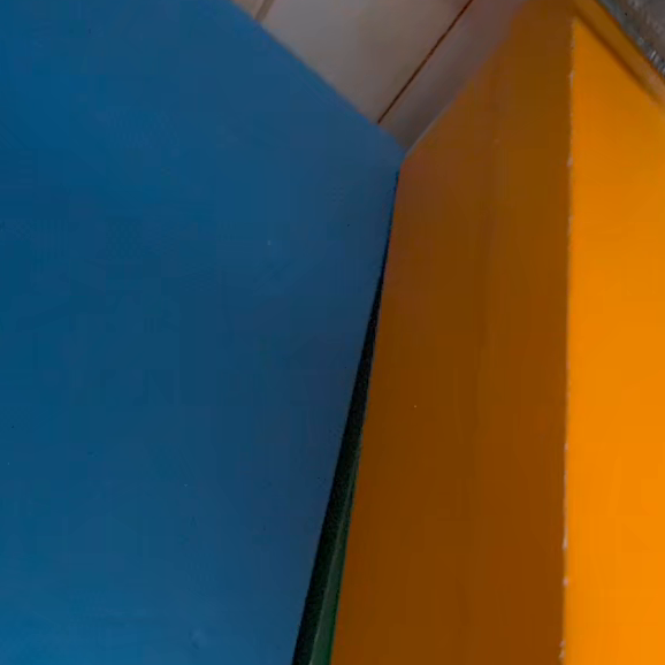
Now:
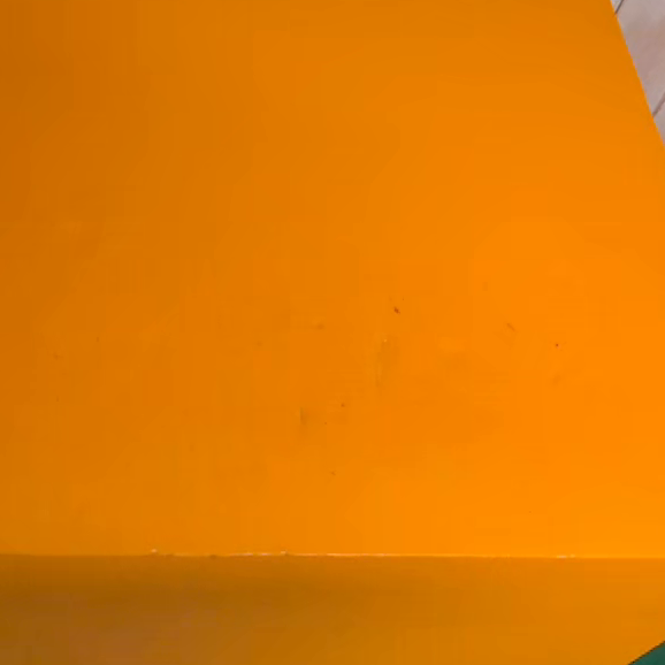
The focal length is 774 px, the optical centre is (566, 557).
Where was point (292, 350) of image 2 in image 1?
out of view
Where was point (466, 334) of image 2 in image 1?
out of view
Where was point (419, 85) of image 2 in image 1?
out of view
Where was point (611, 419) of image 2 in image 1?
out of view
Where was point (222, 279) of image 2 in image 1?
out of view
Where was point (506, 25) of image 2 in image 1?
out of view
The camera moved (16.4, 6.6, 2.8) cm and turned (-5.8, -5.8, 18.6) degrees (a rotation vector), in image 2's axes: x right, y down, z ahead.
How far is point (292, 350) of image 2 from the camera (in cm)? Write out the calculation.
In image 1: out of view, so can't triangulate
Depth ~ 18.3 cm
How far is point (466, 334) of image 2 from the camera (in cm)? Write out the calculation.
In image 1: out of view, so can't triangulate
Depth ~ 21.5 cm
